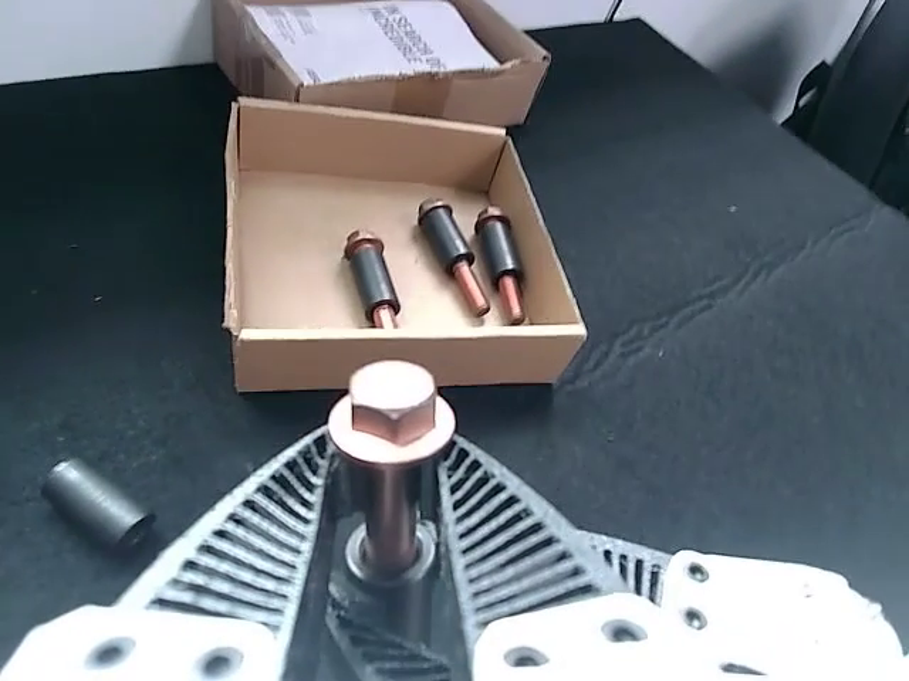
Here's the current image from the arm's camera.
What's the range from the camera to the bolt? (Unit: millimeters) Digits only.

110

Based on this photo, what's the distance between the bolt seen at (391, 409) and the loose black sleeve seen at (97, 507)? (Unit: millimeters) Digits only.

160

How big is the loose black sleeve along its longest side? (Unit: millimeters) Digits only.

38

